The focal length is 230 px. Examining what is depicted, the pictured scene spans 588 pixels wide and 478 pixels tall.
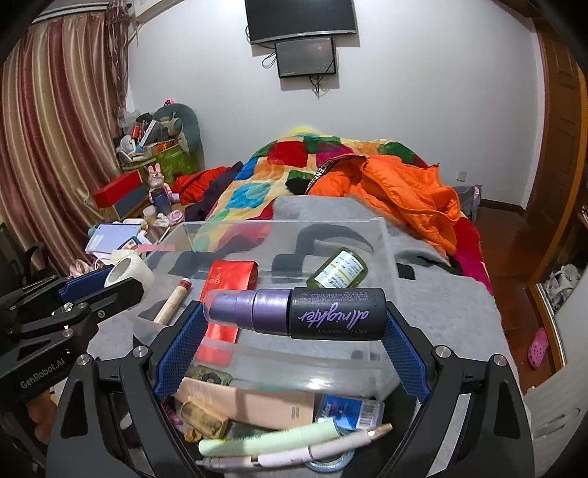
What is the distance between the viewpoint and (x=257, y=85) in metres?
1.371

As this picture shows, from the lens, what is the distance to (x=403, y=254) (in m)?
0.356

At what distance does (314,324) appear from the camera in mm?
93

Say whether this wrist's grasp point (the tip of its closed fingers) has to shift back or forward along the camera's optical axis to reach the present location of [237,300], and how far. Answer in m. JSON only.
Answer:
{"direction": "back", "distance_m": 0.025}

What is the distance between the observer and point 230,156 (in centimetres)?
178.9

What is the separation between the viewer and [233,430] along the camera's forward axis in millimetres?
132

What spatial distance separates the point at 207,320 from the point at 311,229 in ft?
0.530

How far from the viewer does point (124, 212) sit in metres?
0.974

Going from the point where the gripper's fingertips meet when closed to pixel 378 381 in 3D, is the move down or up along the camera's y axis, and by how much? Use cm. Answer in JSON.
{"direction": "down", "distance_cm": 5.1}

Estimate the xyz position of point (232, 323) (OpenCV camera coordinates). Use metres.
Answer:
(-0.028, 0.039, 0.104)

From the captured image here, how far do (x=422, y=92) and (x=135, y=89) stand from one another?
2.465 meters

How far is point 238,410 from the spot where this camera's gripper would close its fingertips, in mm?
99

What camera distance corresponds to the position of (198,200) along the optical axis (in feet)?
3.573

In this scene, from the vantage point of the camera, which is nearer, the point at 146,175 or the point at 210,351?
the point at 210,351

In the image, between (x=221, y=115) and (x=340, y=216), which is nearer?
(x=340, y=216)

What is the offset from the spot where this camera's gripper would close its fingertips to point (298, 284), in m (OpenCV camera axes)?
(0.010, 0.012, 0.136)

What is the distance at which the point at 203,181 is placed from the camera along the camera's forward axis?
45.27 inches

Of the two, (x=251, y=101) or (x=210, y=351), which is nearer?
(x=210, y=351)

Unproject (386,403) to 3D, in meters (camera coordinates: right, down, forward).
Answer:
(0.078, 0.129, 0.137)

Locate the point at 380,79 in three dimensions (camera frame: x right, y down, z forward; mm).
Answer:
(624, -1129, 1165)

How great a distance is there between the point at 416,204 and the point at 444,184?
5.154ft

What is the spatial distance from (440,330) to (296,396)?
5.95 inches

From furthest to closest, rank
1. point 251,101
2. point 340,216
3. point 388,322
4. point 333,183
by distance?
1. point 251,101
2. point 333,183
3. point 340,216
4. point 388,322

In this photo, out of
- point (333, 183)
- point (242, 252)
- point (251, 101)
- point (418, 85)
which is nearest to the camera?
point (242, 252)

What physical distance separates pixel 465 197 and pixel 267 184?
142.2 cm

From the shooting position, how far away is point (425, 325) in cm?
18.5

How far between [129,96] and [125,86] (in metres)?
0.130
